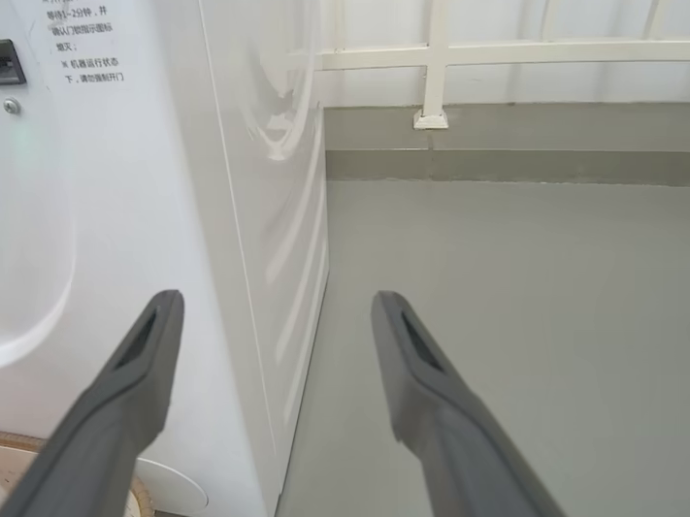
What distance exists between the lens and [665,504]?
533mm

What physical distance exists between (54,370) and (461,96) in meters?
1.172

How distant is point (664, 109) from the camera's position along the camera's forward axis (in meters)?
1.203

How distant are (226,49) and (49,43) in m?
0.099

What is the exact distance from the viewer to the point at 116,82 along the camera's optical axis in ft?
0.658

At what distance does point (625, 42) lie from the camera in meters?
1.081

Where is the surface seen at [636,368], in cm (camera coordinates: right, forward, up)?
(37.6, 68.5, -14.4)

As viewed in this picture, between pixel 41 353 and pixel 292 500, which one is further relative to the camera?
pixel 292 500

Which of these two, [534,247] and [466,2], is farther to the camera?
[466,2]

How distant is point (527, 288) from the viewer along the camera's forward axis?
2.674ft

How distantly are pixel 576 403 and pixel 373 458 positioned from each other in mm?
266

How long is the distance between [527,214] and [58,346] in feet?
2.912

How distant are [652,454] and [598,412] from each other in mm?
67

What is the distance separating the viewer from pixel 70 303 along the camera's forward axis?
11.43 inches

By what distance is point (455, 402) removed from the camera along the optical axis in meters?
0.081

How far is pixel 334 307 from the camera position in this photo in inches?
30.35

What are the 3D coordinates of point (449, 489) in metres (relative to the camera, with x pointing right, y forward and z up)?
(0.015, 0.071, -0.033)

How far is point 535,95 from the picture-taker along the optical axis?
4.121 ft

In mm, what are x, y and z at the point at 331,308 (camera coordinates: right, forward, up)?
(-25, 767, -81)

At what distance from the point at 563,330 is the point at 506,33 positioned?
0.736m

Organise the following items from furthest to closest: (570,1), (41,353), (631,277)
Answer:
(570,1), (631,277), (41,353)

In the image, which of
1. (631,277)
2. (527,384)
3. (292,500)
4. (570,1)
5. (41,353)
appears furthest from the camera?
(570,1)

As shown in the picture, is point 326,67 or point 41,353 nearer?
point 41,353
